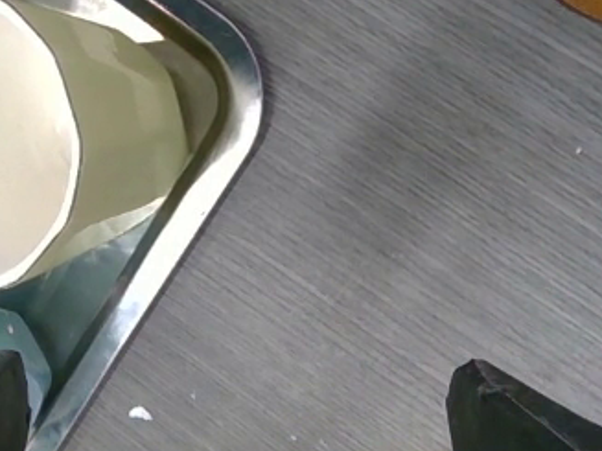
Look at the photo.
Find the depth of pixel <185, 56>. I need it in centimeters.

about 30.6 centimeters

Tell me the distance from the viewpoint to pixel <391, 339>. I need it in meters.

about 0.303 meters

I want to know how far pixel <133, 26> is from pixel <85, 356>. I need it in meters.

about 0.136 meters

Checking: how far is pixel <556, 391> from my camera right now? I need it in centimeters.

about 29.0 centimeters

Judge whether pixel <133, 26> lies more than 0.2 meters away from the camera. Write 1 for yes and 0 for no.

1

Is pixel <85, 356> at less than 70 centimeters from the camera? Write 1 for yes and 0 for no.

1

